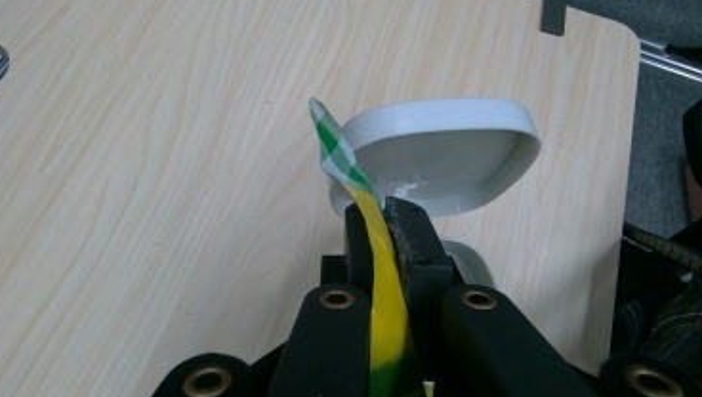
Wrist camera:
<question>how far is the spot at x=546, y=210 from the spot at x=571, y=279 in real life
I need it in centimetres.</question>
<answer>5.3 cm</answer>
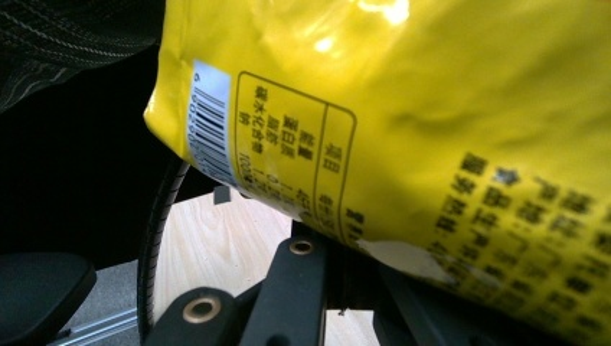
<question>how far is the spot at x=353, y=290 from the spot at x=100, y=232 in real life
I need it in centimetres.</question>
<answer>111.8 cm</answer>
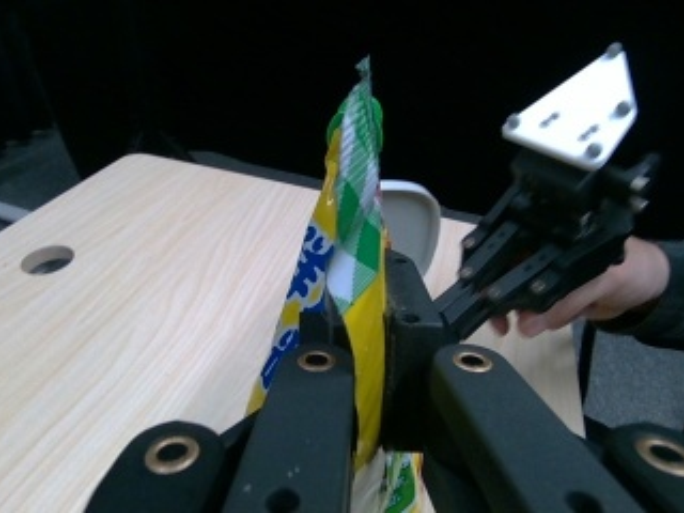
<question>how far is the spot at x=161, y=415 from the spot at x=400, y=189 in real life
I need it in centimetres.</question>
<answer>23.9 cm</answer>
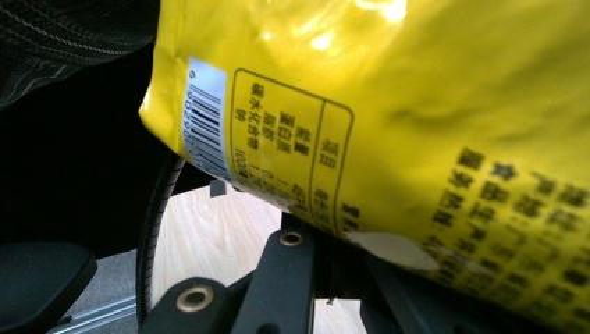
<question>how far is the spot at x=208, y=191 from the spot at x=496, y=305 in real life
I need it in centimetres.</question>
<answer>39.1 cm</answer>
